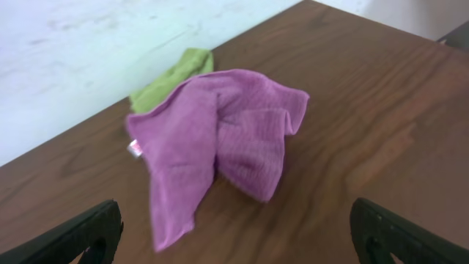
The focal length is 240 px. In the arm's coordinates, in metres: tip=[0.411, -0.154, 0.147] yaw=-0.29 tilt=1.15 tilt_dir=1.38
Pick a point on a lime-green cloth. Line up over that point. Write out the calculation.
Lime-green cloth: at (194, 64)
Going straight down, the gripper lands: below the image
Offset right in the image ≈ -0.081 m
Offset up in the image ≈ 0.272 m
Image right, in the arm's axes = (cos(yaw), sin(yaw)) = (cos(-0.29), sin(-0.29)) = (0.958, -0.286)
Image up, in the arm's axes = (-sin(yaw), cos(yaw)) = (0.286, 0.958)
Move = offset right × image right + offset up × image up = -0.081 × (0.958, -0.286) + 0.272 × (0.286, 0.958) = (0.000, 0.284) m
Goal = tip + move = (0.411, -0.154) + (0.000, 0.284) = (0.411, 0.130) m
Distance to move = √(0.000² + 0.284²) = 0.284 m
Lined up to begin with (within 0.02 m)? 0.284 ≥ 0.02, so no
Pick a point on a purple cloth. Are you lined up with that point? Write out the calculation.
Purple cloth: at (227, 116)
Going straight down, the gripper lands: below the image
Offset right in the image ≈ -0.037 m
Offset up in the image ≈ 0.187 m
Image right, in the arm's axes = (cos(yaw), sin(yaw)) = (cos(-0.29), sin(-0.29)) = (0.958, -0.286)
Image up, in the arm's axes = (-sin(yaw), cos(yaw)) = (0.286, 0.958)
Move = offset right × image right + offset up × image up = -0.037 × (0.958, -0.286) + 0.187 × (0.286, 0.958) = (0.018, 0.190) m
Goal = tip + move = (0.411, -0.154) + (0.018, 0.190) = (0.429, 0.036) m
Distance to move = √(0.018² + 0.190²) = 0.191 m
Lined up (within 0.02 m)? 0.191 ≥ 0.02, so no
